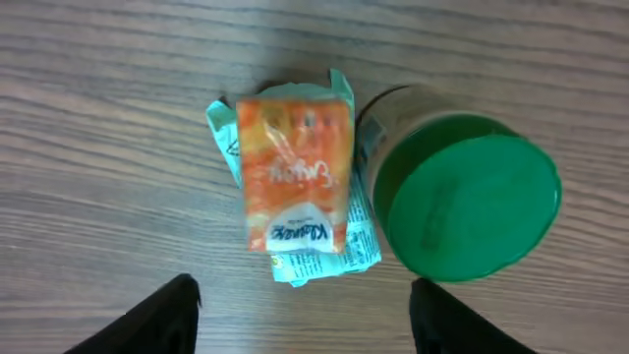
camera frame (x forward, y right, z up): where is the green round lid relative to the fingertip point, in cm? (2.2, 6.1, 2.5)
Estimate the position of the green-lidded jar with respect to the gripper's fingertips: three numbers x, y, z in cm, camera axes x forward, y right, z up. (1.8, 5.4, 3.2)
